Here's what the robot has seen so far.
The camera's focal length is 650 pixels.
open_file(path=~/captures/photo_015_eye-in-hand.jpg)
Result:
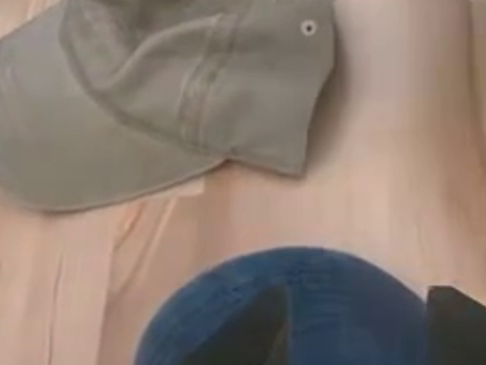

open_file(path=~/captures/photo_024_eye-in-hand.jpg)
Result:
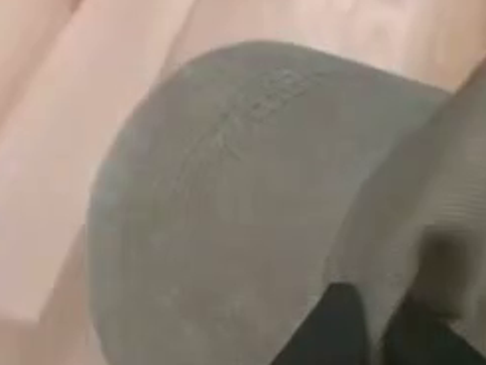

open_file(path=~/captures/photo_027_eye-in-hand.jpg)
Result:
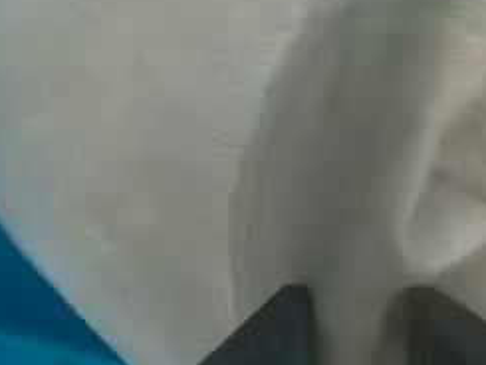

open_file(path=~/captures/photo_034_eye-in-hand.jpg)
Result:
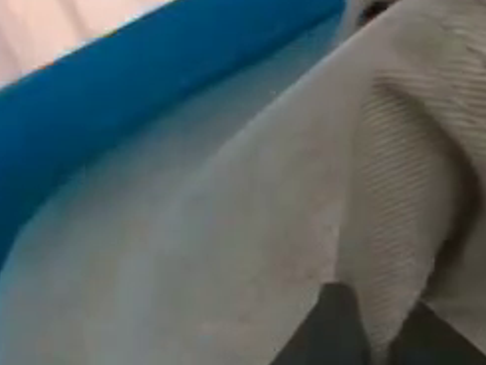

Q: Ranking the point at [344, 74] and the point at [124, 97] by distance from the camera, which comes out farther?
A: point at [124, 97]
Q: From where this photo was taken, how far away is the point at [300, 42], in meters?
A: 0.215
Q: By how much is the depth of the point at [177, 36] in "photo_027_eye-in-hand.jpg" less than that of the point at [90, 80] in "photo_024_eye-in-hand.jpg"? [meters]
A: 0.125
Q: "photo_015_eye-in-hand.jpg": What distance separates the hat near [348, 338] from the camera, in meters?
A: 0.242
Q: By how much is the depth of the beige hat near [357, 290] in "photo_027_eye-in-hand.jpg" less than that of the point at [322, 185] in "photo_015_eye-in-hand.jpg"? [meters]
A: 0.205
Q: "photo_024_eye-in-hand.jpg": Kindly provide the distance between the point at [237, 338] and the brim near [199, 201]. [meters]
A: 0.038
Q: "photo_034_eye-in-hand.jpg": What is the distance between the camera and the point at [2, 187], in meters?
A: 0.198
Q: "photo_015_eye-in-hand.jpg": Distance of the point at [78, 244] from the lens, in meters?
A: 0.339
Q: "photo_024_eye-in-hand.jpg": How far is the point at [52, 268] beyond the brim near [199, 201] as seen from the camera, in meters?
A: 0.049
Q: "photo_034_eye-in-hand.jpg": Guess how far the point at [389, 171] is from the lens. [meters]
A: 0.101
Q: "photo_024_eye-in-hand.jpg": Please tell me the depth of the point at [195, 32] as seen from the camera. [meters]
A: 0.274
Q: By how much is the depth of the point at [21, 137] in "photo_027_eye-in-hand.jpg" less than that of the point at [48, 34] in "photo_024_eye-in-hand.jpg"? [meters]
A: 0.140
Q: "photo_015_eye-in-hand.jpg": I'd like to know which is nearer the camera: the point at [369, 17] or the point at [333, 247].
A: point at [333, 247]
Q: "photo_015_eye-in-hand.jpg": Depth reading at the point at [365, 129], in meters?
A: 0.313
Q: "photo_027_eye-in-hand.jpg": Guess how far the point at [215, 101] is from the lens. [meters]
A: 0.138
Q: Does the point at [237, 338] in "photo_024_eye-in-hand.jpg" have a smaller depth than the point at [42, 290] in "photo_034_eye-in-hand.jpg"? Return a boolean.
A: True
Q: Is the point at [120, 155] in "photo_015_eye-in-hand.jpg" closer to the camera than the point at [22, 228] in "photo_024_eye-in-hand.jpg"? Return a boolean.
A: False
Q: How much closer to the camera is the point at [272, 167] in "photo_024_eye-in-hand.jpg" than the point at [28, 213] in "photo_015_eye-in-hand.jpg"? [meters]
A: 0.189
